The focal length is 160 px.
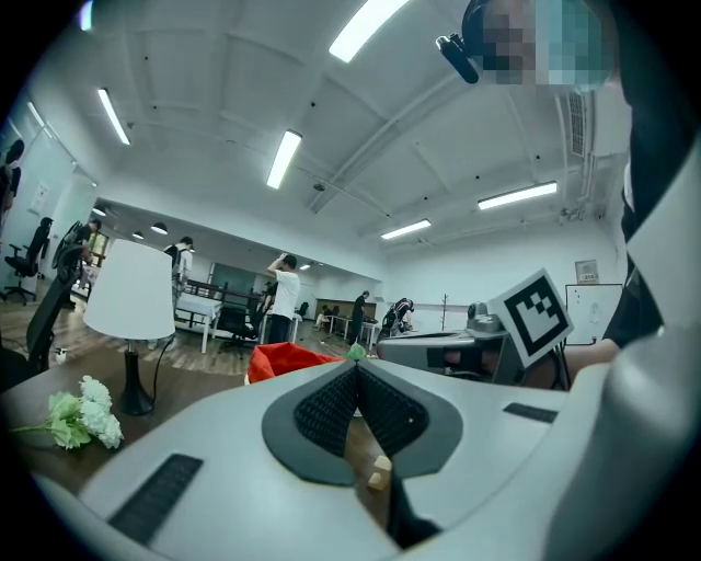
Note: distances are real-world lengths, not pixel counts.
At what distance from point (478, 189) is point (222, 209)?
506.9 cm

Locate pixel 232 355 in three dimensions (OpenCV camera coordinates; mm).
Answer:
(-1867, 1207, 2113)

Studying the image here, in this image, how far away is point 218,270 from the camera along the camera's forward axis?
3.977m

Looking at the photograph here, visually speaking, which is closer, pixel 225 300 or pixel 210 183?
pixel 210 183

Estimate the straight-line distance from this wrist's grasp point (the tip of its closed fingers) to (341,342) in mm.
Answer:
4793

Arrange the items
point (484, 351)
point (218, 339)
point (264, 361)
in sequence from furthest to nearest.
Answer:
point (218, 339)
point (264, 361)
point (484, 351)

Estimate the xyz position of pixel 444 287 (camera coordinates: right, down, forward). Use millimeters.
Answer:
(2292, 230, 3818)

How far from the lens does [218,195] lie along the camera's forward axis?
2794 millimetres

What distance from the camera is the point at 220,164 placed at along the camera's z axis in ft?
8.470

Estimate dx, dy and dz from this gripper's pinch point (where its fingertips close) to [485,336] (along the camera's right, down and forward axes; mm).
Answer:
(105, -4, 3)

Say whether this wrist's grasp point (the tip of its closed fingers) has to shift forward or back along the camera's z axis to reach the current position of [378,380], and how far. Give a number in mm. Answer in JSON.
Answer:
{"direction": "back", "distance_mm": 28}

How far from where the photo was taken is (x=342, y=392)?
8.6 cm

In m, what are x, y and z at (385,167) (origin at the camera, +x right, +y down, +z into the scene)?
(0.577, -1.975, 2.575)

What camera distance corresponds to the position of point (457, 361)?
127 mm

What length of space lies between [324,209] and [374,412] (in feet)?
14.451

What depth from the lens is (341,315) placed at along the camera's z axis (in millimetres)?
5640

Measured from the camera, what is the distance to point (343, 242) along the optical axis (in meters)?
4.528

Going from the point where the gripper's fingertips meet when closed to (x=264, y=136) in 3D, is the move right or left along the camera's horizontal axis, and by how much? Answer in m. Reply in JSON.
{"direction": "left", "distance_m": 1.511}

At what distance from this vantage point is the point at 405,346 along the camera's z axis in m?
0.153

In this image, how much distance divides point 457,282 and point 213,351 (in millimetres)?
5064

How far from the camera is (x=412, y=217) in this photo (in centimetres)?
347.6

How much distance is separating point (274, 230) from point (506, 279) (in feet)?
17.108

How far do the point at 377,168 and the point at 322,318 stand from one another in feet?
15.609

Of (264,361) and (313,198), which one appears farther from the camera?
(313,198)

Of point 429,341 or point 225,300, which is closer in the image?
point 429,341

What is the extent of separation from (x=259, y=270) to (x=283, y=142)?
385.9 cm

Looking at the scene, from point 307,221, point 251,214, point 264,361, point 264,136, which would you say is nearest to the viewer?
point 264,361
